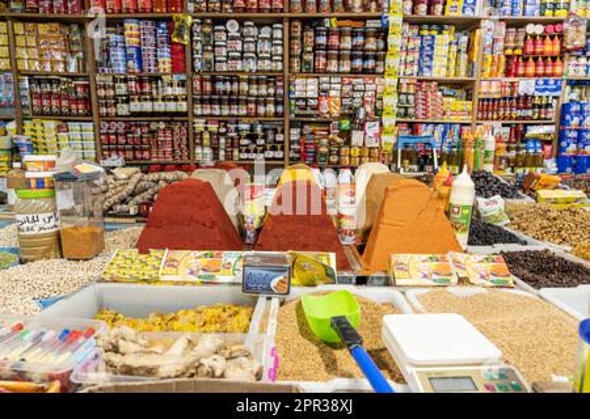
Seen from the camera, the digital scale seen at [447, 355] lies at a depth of 84cm.
